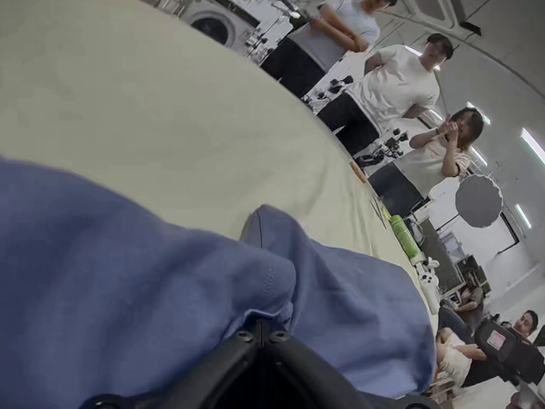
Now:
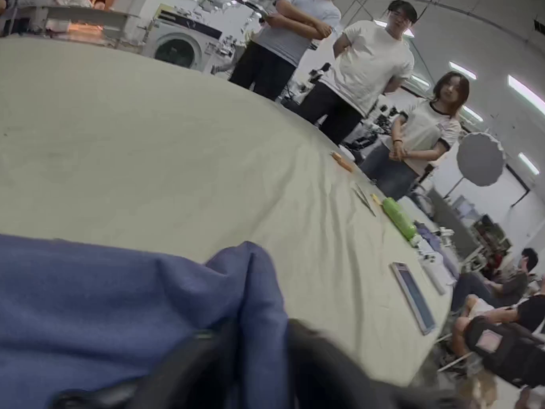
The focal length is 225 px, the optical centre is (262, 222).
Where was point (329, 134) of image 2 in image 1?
[345, 145]
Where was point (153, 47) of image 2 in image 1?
[188, 21]
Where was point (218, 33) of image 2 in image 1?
[256, 22]
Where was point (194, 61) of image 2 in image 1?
[226, 44]
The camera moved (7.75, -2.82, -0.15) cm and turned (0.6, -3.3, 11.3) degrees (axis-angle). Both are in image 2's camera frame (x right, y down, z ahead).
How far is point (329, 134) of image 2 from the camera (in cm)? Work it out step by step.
Same point in image 1: (345, 145)
Lens distortion: too large to triangulate
Estimated depth: about 148.6 cm
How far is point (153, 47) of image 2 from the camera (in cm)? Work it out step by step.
Same point in image 1: (188, 21)
Lens distortion: too large to triangulate
Estimated depth: about 133.9 cm
